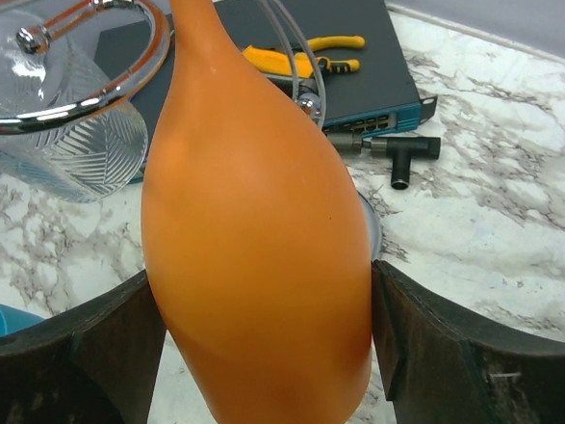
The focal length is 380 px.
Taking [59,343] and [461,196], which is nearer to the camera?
[59,343]

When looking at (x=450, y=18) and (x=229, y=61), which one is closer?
(x=229, y=61)

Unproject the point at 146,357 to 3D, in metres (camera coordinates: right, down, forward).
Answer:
(-0.043, 0.046, 0.118)

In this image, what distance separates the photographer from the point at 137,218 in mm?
480

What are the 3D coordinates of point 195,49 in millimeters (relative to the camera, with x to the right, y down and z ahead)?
(-20, -37, 87)

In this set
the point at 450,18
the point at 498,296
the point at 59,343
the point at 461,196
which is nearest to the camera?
the point at 59,343

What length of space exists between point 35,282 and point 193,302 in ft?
1.543

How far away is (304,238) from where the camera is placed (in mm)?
92

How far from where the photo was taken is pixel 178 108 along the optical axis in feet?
0.295

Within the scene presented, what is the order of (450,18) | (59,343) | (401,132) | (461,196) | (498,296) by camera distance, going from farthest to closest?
(450,18) > (401,132) > (461,196) > (498,296) > (59,343)

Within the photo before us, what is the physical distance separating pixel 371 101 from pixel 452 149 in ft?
0.359

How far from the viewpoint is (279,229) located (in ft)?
0.293

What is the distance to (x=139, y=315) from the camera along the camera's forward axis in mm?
114

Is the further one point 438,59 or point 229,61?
point 438,59

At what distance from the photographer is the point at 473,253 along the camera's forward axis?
369 millimetres

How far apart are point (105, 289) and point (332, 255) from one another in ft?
1.361

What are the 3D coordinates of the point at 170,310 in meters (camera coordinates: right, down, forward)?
(-0.031, 0.028, 0.105)

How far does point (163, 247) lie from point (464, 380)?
0.074 m

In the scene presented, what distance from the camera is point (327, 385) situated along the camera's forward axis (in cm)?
11.4

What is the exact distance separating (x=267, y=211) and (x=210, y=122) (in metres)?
0.024

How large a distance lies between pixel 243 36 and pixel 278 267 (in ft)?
1.691

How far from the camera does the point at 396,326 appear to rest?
116 millimetres

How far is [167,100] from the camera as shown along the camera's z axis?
93 mm
